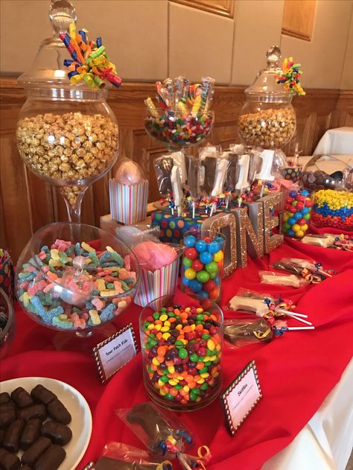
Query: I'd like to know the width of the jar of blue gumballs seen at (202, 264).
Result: ~3.5 inches.
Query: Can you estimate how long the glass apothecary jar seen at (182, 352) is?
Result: ~7.7 inches.
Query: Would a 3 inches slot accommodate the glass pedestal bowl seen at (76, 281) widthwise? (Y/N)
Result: N.
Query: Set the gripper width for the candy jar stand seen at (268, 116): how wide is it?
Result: ~7.1 inches.
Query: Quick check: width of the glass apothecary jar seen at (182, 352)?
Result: ~5.3 inches.
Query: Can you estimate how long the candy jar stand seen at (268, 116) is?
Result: ~17.2 inches.
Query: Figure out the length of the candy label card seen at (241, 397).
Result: ~4.8 inches.
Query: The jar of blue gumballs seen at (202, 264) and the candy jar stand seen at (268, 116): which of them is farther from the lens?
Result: The candy jar stand.
